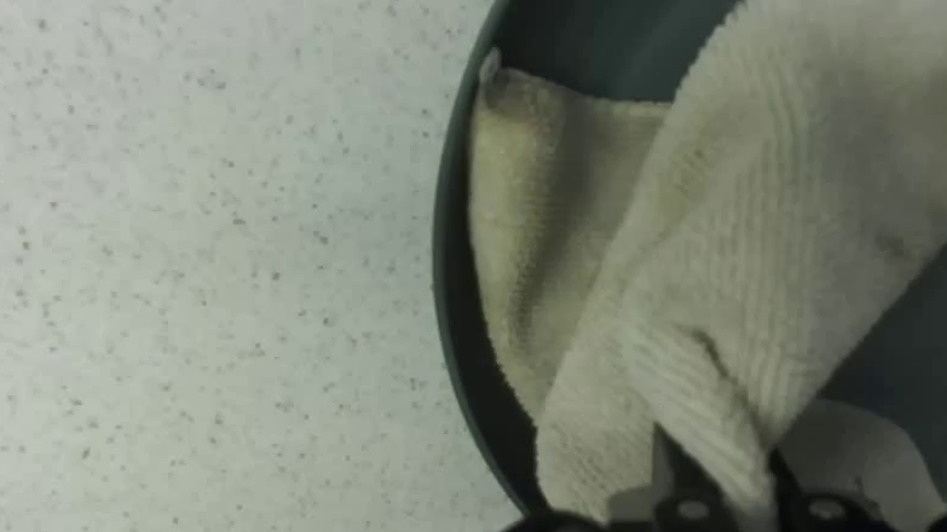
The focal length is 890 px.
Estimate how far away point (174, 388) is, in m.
0.256
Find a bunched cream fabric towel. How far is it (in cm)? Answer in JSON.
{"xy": [791, 198], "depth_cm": 15.4}
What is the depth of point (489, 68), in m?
0.197
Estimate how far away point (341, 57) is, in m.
0.220
